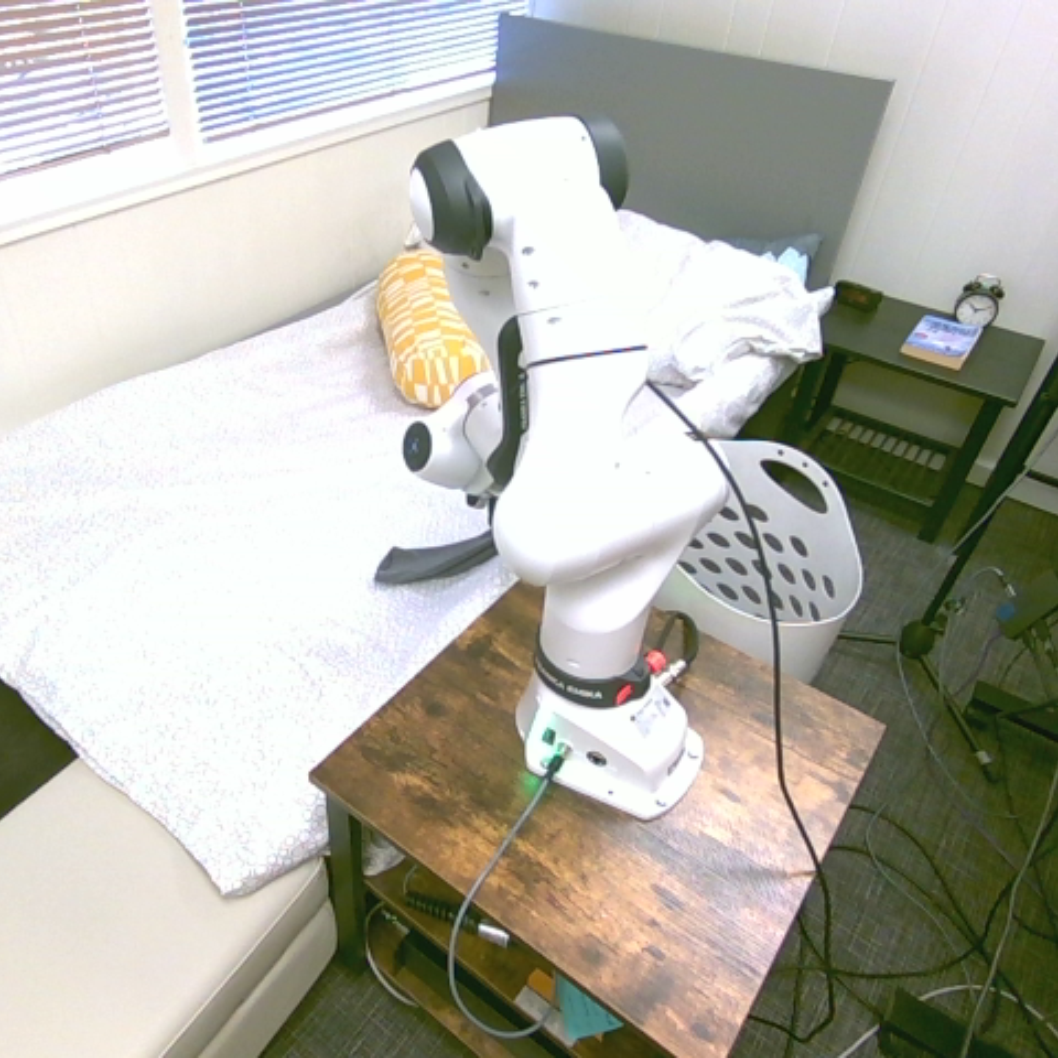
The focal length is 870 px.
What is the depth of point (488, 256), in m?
0.938
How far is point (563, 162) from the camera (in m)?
0.799
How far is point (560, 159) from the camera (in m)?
0.799
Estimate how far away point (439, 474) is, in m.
1.185
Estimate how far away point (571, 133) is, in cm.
80.5
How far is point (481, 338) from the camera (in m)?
1.015
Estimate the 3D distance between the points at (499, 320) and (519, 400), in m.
0.102
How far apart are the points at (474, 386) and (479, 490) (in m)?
0.157
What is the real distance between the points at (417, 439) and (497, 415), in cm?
11.5
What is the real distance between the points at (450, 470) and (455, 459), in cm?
1.6
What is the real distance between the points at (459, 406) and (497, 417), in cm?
6.2
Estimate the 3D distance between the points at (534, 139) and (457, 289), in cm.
22.2
